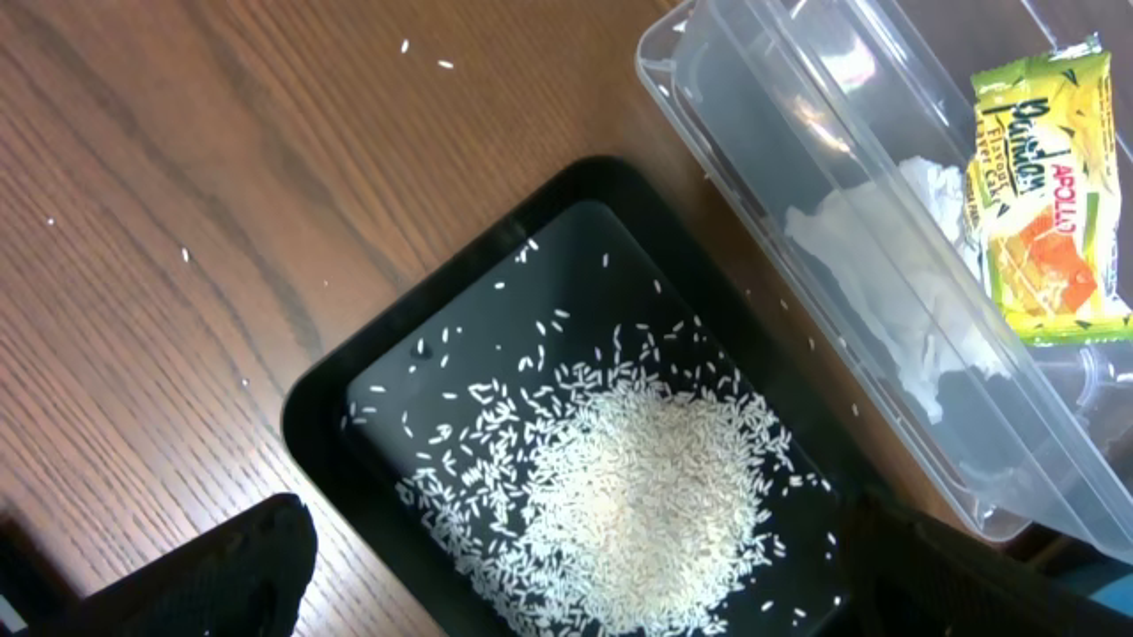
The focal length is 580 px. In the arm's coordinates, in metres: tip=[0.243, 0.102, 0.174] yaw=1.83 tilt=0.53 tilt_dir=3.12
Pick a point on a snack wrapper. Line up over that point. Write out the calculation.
Snack wrapper: at (1040, 191)
Spot straight below the gripper: (507, 409)
Offset right in the image ~ 0.235 m
Offset up in the image ~ 0.101 m
Image right, in the arm's axes = (cos(yaw), sin(yaw)) = (cos(1.83), sin(1.83)) = (-0.256, 0.967)
Image up, in the arm's axes = (-sin(yaw), cos(yaw)) = (-0.967, -0.256)
Move = offset right * image right + offset up * image up = 0.235 * (-0.256, 0.967) + 0.101 * (-0.967, -0.256) = (-0.158, 0.201) m
Goal = tip + move = (0.243, 0.102) + (-0.158, 0.201) = (0.085, 0.303) m
Length of the move = sqrt((-0.158)**2 + 0.201**2) = 0.256 m
Already lined up (within 0.02 m)? 0.256 >= 0.02, so no
